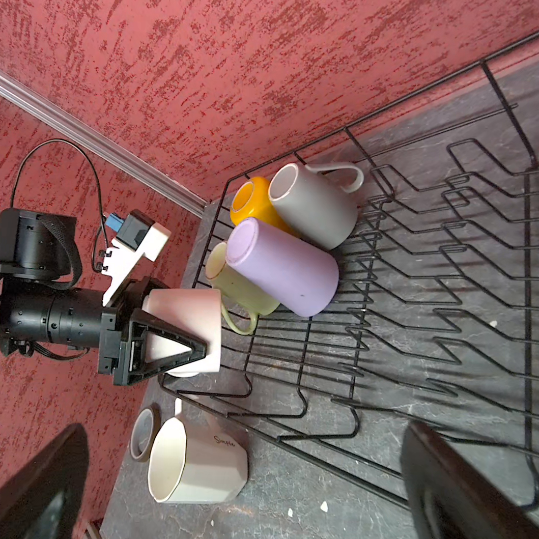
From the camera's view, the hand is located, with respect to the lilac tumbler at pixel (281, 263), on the left.
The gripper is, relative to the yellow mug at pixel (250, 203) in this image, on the left.
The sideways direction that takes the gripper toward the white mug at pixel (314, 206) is right.
